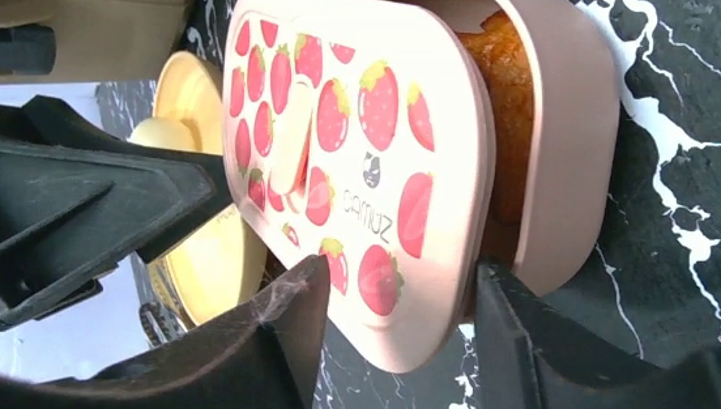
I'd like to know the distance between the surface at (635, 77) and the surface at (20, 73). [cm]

Looks like 40.1 centimetres.

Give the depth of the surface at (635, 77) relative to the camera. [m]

0.152 metres from the camera.

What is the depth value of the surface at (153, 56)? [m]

Around 0.479 metres.

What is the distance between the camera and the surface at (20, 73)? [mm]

Looks like 408 millimetres.

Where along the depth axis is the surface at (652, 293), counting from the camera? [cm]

Roughly 15.4 centimetres.

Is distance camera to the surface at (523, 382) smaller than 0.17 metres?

yep

